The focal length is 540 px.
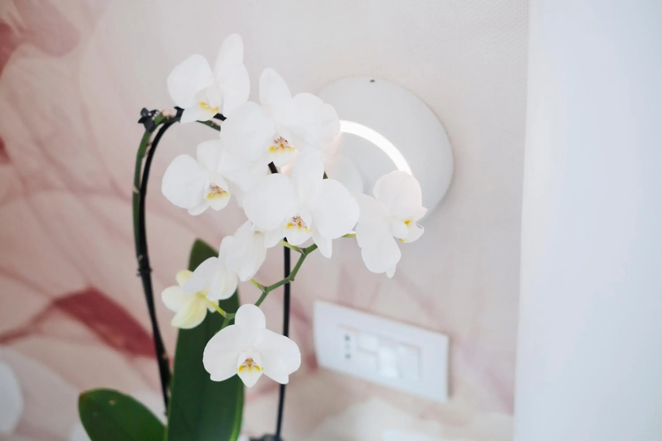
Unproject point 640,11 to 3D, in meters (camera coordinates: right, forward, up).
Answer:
(0.18, 0.32, 0.12)

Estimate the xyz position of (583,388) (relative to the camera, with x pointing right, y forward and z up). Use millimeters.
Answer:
(187, 401, -125)

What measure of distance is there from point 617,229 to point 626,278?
0.03m

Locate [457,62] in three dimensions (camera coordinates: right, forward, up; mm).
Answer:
(139, 595, 173)

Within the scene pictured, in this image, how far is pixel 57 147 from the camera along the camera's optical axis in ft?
3.15

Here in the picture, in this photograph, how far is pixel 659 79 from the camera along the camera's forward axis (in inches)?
12.5

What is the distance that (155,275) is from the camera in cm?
100

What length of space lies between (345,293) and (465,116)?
1.09 ft

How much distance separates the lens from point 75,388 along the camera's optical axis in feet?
4.02

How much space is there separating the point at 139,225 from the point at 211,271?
0.59 ft

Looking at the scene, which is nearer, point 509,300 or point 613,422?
point 613,422

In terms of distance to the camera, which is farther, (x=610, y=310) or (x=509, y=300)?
(x=509, y=300)

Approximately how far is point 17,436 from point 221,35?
1099 mm

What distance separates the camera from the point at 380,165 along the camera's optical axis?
0.61 m

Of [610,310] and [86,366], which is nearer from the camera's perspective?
[610,310]

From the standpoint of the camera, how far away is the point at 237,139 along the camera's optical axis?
1.45 feet

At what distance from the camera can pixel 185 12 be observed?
73cm

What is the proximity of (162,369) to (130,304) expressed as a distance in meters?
0.37

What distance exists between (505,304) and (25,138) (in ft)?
2.83

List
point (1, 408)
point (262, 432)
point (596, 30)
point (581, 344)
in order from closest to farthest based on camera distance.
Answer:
point (596, 30) → point (581, 344) → point (262, 432) → point (1, 408)

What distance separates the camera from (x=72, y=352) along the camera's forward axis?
1.18 meters

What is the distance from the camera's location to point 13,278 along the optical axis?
115cm

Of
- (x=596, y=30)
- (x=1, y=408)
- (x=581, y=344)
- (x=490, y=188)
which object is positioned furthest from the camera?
(x=1, y=408)
